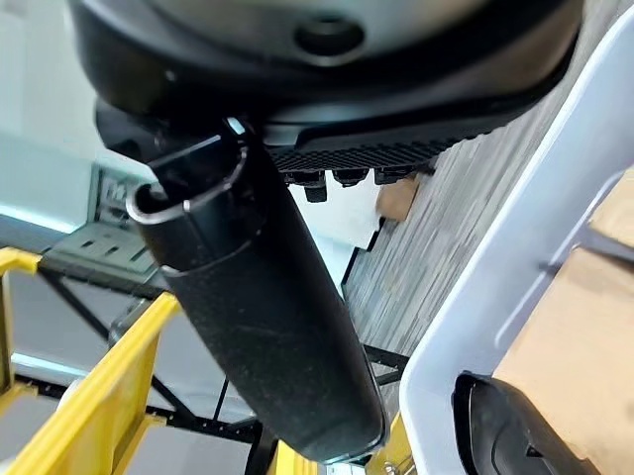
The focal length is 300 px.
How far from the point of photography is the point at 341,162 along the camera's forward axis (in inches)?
3.03

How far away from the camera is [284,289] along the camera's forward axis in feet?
0.21

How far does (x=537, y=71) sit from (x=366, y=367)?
7.3cm

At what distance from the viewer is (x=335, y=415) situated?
0.246ft

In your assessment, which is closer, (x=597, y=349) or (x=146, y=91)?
(x=146, y=91)

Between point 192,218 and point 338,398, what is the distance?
0.179 ft

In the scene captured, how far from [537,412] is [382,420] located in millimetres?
351

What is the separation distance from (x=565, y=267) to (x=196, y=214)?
1.371 ft

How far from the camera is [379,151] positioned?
0.227 feet

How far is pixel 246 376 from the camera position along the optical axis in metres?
0.07

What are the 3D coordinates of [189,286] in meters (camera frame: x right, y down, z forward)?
(-0.026, 0.008, 0.061)

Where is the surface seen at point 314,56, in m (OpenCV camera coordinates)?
(0.000, -0.028, 0.044)

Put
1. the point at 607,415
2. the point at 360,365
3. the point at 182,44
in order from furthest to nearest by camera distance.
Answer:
1. the point at 607,415
2. the point at 360,365
3. the point at 182,44

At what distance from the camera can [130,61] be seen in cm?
4.3

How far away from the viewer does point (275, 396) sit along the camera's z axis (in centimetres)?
7.2

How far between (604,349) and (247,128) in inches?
15.13

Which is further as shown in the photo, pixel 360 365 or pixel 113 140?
pixel 360 365

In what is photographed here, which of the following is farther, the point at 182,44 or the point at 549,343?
the point at 549,343

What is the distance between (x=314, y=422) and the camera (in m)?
0.07

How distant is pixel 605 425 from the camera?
262 millimetres

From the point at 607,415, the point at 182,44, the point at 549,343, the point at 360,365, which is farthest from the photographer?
the point at 549,343

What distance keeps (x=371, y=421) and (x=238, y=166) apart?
74mm

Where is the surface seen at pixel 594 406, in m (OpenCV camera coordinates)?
(0.262, 0.149, 0.276)
